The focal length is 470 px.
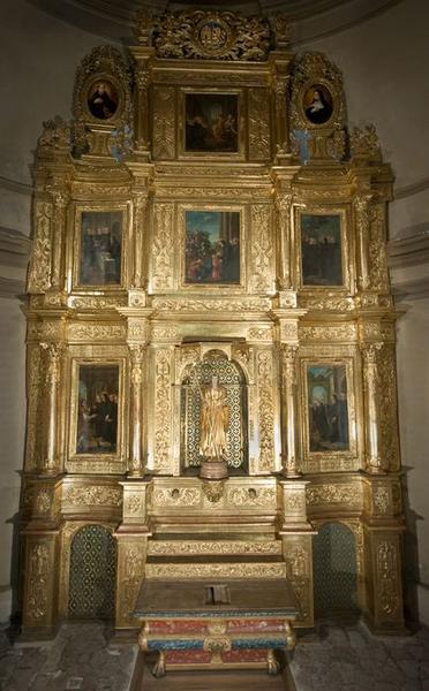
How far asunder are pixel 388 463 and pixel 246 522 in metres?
2.63

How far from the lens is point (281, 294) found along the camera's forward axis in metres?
8.08

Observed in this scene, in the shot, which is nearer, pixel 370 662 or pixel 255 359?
pixel 370 662

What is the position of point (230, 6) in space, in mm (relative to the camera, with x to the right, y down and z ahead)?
(327, -7135, 9797)

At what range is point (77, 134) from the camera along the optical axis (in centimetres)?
891

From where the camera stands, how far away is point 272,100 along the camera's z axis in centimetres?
905

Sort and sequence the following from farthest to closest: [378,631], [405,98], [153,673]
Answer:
[405,98] → [378,631] → [153,673]

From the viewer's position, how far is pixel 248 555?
24.0 feet

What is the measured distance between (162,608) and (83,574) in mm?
2588

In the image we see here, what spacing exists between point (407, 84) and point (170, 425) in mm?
7612

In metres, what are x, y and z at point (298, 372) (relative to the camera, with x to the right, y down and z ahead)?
(1.50, 0.49, 8.38)

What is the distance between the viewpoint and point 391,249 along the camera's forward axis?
8516mm

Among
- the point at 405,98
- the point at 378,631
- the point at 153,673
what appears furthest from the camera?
the point at 405,98

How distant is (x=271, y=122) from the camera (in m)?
9.00

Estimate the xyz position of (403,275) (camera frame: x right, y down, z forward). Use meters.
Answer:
(3.43, -1.27, 8.48)

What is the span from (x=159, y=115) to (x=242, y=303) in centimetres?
402

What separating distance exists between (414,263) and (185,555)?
6.33 metres

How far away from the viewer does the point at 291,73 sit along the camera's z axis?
9422 mm

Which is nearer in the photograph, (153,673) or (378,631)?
(153,673)

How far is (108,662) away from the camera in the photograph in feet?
21.2

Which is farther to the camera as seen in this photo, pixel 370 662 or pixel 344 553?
pixel 344 553

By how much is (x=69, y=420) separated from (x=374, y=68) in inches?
346

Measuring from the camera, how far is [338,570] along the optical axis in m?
7.97
